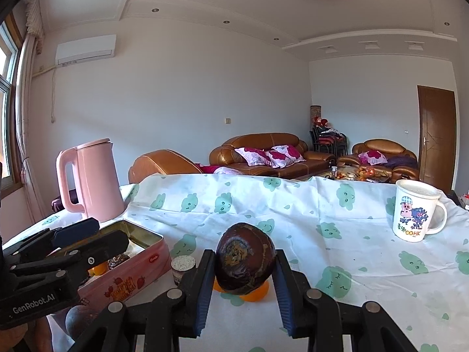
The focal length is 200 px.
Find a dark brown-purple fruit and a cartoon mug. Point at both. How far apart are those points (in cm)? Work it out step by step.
Dark brown-purple fruit: at (245, 252), depth ≈ 10.5 cm
Cartoon mug: at (407, 210), depth ≈ 26.1 cm
Offset across the image ≈ 28.5 cm
Depth offset = 26.1 - 10.5 = 15.6 cm
Total distance = √(offset across the image² + depth offset²) = √(28.5² + 15.6²) = 32.5 cm
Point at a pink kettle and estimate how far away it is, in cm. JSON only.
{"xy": [96, 182], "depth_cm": 41.6}
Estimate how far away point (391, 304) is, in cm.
16.2
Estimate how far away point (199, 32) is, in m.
2.215
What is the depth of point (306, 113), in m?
4.138
